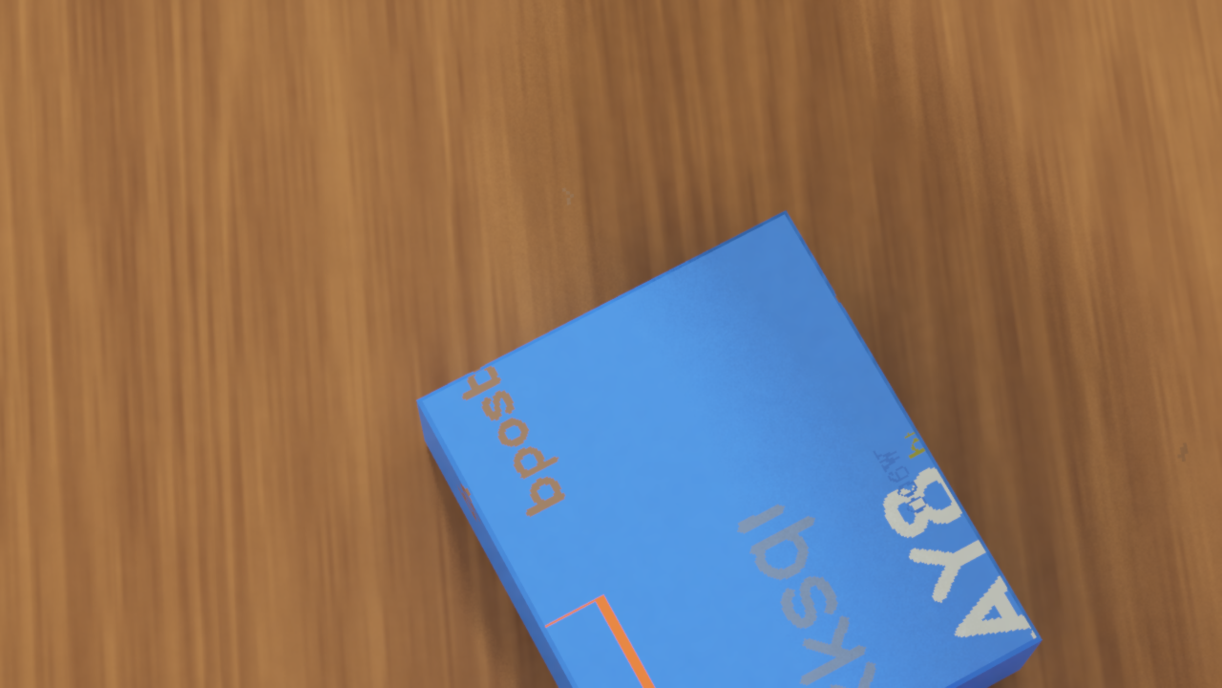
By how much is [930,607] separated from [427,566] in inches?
3.64

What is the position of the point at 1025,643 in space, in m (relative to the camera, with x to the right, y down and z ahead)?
(0.070, 0.051, 0.479)

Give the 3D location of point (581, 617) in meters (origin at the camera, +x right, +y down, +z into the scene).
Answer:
(-0.005, 0.046, 0.480)

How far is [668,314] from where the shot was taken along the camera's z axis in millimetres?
496

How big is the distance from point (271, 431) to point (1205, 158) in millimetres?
182

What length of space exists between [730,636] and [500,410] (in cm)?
5.6

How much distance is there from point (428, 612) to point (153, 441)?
6.0 centimetres

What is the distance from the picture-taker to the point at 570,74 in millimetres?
540

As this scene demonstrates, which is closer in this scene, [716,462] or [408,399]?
[716,462]

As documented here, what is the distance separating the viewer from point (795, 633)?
48.0 cm

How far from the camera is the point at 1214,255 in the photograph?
20.86 inches

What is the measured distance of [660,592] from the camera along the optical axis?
48.2cm

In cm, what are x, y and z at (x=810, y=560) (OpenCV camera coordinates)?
(3.4, 3.7, 48.3)

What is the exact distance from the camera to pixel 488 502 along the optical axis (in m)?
0.486

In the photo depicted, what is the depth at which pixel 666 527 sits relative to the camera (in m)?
0.485

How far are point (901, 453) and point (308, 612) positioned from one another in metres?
0.110

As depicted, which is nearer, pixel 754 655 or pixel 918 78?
pixel 754 655

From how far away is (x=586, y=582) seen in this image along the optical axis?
0.482m

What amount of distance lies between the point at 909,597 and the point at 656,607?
4.3 centimetres

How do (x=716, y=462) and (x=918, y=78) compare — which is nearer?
(x=716, y=462)

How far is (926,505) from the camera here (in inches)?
19.15
